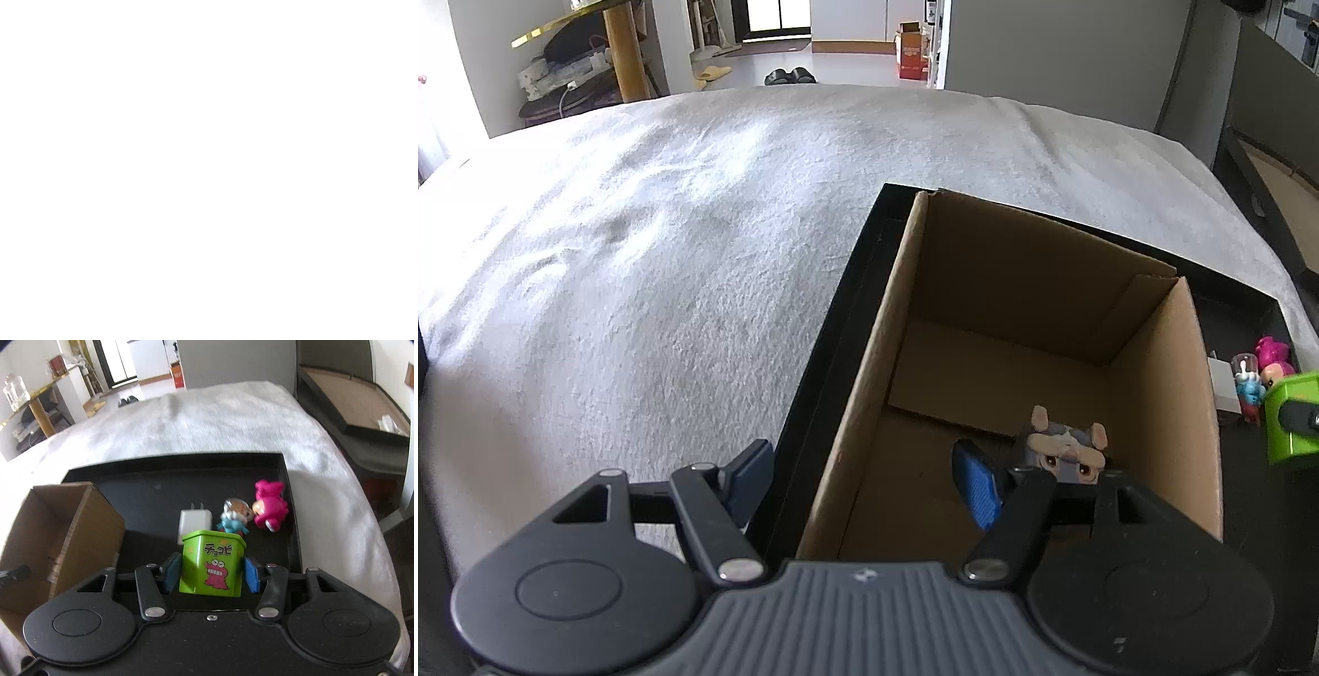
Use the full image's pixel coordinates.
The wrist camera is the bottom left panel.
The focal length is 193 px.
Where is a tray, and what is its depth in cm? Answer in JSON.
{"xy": [160, 485], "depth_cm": 27.8}
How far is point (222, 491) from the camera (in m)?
0.256
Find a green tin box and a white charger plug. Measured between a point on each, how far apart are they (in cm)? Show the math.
Green tin box: at (213, 562), depth ≈ 11.7 cm
White charger plug: at (194, 522), depth ≈ 21.6 cm
Offset across the image ≈ 2.8 cm
Depth offset = 21.6 - 11.7 = 9.9 cm
Straight-line distance = sqrt(offset across the image^2 + depth offset^2) = sqrt(2.8^2 + 9.9^2) = 10.3 cm
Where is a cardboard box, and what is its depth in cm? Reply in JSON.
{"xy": [59, 531], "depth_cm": 23.9}
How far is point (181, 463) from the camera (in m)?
0.279
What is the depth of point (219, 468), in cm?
27.9
